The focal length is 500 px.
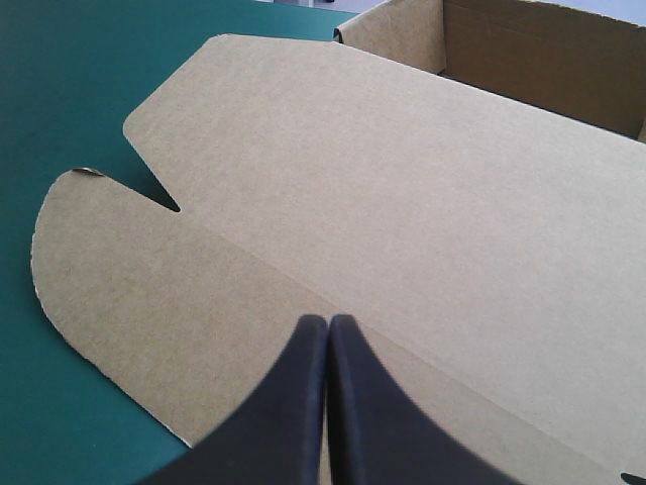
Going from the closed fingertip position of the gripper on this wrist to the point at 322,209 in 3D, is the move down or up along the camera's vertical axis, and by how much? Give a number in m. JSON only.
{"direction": "up", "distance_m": 0.038}

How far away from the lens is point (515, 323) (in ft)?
0.828

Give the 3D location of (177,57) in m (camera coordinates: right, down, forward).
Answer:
(-0.158, -0.176, 0.546)

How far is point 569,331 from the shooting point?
0.246 m

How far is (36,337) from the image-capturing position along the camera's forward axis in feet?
0.956

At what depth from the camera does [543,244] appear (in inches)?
10.78

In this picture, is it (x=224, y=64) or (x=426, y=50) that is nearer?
(x=224, y=64)

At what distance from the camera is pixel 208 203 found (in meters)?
0.328

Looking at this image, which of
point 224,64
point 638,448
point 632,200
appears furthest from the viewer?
point 224,64

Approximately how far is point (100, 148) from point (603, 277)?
38.0 centimetres

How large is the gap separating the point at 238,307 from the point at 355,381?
0.211 metres

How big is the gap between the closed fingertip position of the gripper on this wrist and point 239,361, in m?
0.168

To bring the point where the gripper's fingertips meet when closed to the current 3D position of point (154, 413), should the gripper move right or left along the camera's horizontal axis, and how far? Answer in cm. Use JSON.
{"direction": "left", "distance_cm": 8.8}

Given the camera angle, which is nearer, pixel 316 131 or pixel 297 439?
pixel 297 439

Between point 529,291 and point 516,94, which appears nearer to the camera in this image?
point 529,291

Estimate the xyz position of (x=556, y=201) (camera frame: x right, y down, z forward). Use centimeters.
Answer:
(13.4, -1.0, 28.6)

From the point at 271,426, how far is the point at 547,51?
0.501 meters

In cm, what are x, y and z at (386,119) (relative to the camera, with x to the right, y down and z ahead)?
(4.4, -6.7, 33.9)

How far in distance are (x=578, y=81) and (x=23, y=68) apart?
54.7 centimetres

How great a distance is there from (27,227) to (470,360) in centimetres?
30.7

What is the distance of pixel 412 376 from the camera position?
24.5cm

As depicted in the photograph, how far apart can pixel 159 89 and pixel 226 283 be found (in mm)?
186

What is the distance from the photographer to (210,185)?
0.340m

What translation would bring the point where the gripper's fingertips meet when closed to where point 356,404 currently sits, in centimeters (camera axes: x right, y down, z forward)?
(0.4, -0.2, -4.2)

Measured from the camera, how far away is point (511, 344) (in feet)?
0.811

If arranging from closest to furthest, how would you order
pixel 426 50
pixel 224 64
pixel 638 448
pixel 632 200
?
1. pixel 638 448
2. pixel 632 200
3. pixel 224 64
4. pixel 426 50

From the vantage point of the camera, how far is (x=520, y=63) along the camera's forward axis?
0.505 m
